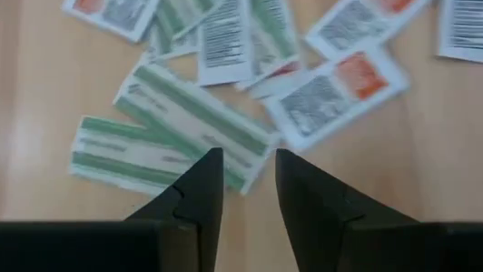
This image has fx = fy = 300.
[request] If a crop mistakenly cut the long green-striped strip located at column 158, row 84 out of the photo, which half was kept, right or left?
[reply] right
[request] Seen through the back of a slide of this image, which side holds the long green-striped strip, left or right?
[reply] right
